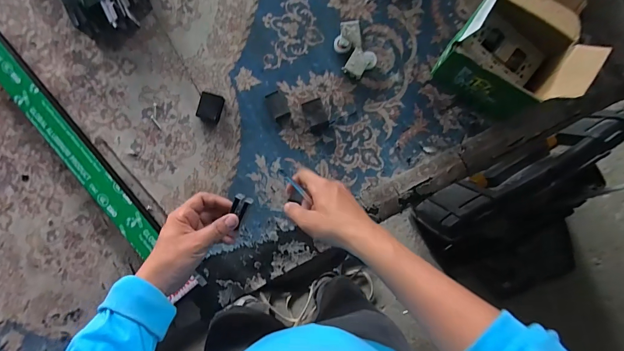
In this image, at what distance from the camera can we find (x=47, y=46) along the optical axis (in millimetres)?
579

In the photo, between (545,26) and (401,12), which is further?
(401,12)

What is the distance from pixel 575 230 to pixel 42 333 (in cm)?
158.6

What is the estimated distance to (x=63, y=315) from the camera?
53.5cm

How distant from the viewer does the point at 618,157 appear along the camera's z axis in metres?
1.351

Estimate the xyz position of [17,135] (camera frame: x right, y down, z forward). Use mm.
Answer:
(-487, -67, 562)

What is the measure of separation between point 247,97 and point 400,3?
303 millimetres

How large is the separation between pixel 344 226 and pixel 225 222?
5.75 inches

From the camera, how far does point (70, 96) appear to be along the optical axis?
568mm

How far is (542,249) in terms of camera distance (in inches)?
49.46

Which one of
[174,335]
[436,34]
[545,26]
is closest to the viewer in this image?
[545,26]

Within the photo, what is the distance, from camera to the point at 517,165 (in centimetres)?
94.4

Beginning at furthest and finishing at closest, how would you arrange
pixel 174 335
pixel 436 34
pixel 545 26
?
pixel 174 335, pixel 436 34, pixel 545 26

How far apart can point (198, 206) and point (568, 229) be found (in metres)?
1.383

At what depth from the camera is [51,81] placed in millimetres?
570

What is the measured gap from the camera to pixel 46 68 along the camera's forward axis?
57.3 cm

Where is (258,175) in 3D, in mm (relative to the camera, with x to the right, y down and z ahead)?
(-87, 0, 551)

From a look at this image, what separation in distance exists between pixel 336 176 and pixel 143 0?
429 millimetres

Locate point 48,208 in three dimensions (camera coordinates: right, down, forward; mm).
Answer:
(-428, 53, 552)

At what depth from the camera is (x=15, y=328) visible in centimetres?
53.7

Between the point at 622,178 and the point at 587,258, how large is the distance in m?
0.366

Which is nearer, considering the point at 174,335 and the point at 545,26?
the point at 545,26

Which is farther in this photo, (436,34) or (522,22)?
(436,34)
